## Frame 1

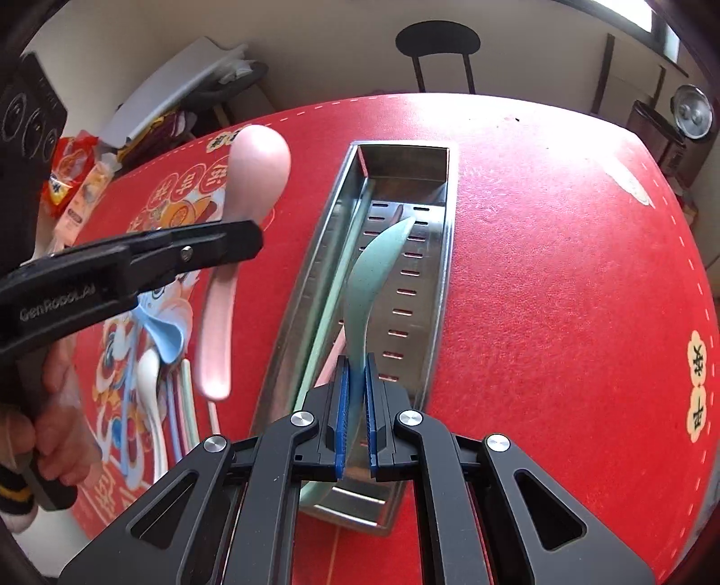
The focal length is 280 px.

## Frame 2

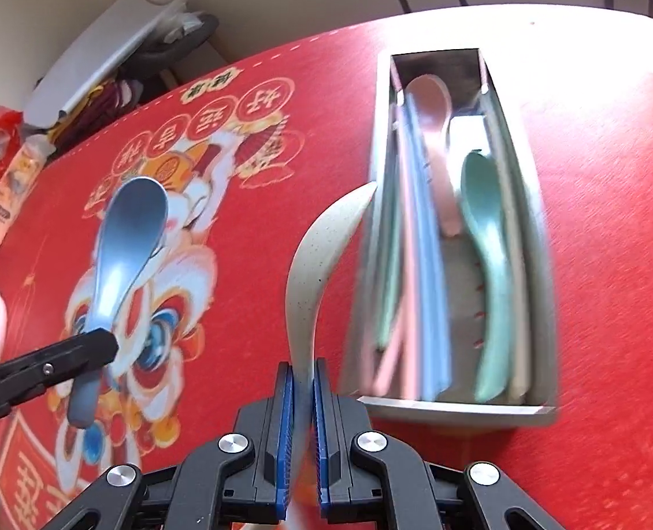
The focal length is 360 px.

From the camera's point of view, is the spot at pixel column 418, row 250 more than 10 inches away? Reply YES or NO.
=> NO
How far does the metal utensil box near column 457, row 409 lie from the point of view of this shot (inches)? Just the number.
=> 5.1
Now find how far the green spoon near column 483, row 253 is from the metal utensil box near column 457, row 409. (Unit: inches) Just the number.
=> 3.5
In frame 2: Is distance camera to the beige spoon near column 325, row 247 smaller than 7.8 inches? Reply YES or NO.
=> YES
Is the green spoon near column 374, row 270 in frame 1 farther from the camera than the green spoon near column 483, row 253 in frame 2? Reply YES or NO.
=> NO
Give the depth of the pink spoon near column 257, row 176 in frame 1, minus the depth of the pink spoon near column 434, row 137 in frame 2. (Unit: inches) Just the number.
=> -4.7
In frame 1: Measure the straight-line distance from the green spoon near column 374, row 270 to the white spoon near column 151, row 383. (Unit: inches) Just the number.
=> 9.6
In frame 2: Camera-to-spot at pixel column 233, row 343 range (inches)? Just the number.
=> 9.1
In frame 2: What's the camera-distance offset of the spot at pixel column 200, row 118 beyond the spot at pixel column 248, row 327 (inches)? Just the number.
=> 6.8
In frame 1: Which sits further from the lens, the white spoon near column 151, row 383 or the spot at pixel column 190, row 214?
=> spot at pixel column 190, row 214
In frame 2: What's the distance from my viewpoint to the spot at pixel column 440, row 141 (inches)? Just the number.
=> 9.1
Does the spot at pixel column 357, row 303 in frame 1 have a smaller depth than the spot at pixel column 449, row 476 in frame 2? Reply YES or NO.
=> NO
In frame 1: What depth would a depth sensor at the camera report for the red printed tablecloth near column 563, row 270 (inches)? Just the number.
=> 7.1
